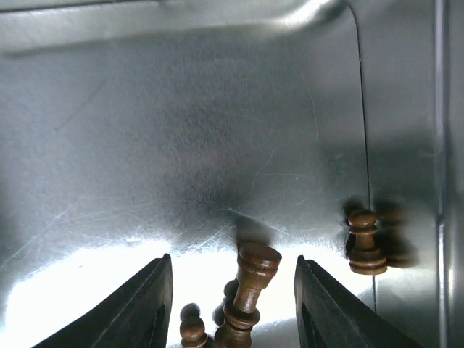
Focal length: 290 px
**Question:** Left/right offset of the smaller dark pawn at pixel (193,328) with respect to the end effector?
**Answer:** left: 0.018 m

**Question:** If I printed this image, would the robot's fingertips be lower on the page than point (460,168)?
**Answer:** yep

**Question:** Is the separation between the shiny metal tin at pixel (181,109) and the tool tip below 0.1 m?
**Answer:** yep

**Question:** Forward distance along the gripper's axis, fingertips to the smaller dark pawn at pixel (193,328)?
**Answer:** approximately 0.008 m

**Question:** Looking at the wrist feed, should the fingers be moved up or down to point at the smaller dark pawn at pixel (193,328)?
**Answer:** down

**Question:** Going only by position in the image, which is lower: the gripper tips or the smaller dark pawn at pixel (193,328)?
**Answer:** the smaller dark pawn at pixel (193,328)

